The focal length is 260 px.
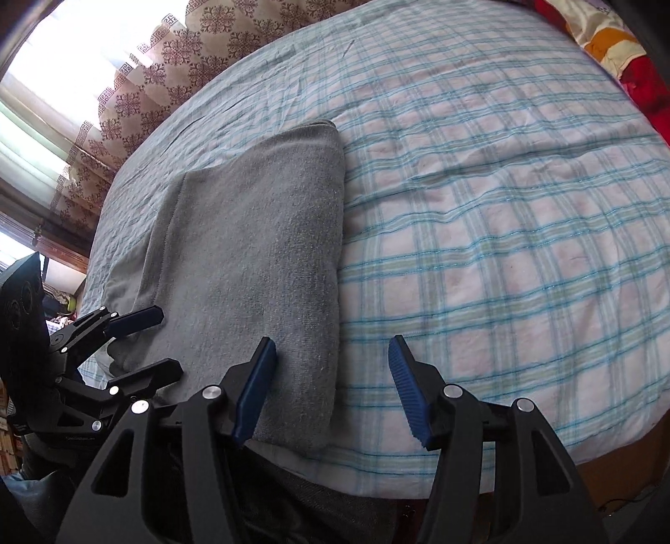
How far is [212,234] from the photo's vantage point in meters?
0.205

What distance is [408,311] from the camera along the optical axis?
0.127 m

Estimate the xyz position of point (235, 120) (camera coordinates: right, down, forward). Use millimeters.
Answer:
(-166, -269, 363)

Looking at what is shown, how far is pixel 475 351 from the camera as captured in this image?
0.103m

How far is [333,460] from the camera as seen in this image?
0.111 meters

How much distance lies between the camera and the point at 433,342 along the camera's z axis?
0.376 feet

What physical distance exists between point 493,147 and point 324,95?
0.709 feet

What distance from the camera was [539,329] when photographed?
0.091 meters

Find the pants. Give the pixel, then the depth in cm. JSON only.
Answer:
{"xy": [260, 234], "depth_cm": 16.8}

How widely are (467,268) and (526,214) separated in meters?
0.053

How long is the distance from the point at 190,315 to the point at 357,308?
0.424 ft

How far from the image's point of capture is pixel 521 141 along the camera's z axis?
0.134 metres

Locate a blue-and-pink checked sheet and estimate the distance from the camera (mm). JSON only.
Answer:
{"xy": [502, 209], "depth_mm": 127}

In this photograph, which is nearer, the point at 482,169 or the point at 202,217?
the point at 482,169

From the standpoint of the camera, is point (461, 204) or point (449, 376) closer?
point (449, 376)

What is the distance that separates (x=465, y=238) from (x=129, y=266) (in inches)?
17.59

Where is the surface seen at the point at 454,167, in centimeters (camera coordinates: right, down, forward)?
(8.7, -7.8, 15.8)

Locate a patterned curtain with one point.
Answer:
(176, 55)

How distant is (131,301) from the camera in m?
0.277

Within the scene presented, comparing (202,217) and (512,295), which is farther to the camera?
(202,217)
